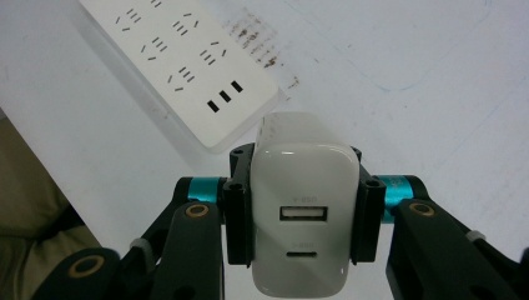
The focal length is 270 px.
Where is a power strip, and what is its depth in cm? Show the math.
Pixel: (215, 88)
Edges: (148, 80), (212, 19)
Size in the image = sqrt((212 - 148)^2 + (80 - 19)^2) = 88 px
Real size ≈ 8.4 cm
Distance = focal length * real size / size in the image = 270 * 8.4 / 88 = 25.8 cm
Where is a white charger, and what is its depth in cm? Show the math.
Pixel: (306, 165)
Edges: (252, 205), (354, 205)
Size in the image = 354 - 252 = 102 px
Real size ≈ 3.0 cm
Distance = focal length * real size / size in the image = 270 * 3.0 / 102 = 7.9 cm
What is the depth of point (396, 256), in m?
0.07
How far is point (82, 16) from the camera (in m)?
0.29
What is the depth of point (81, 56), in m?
0.28
